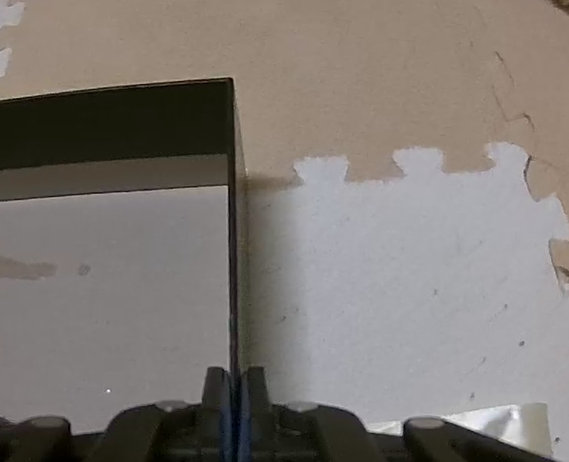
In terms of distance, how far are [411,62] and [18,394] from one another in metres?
0.252

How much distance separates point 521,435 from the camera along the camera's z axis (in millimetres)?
199

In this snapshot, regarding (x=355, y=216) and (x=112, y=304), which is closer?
(x=112, y=304)

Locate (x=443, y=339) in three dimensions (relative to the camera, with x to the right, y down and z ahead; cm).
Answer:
(6.4, 4.3, 22.4)

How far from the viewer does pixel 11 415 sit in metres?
0.205

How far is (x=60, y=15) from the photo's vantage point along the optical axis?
1.062ft

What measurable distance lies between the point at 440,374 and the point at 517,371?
33 millimetres

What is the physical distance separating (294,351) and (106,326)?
3.00 inches

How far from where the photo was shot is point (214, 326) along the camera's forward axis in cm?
22.2

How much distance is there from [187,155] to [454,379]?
140 mm

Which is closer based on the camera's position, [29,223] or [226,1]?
[29,223]

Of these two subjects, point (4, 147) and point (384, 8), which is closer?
point (4, 147)

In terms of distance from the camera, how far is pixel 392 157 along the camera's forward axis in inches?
10.50

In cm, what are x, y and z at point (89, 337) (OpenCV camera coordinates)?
(-7.8, 4.3, 22.1)

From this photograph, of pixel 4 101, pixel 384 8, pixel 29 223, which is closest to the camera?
pixel 4 101

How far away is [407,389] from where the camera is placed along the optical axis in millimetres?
215

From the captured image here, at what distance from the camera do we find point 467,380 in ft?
0.708

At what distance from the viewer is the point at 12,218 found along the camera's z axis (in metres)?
0.248

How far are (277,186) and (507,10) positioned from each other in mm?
195

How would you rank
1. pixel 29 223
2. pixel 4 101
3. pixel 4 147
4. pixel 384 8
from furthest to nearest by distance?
1. pixel 384 8
2. pixel 29 223
3. pixel 4 147
4. pixel 4 101

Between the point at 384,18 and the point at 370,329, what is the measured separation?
186 millimetres

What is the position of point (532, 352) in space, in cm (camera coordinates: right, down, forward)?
(10.4, 5.0, 22.1)

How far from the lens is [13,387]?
0.691ft
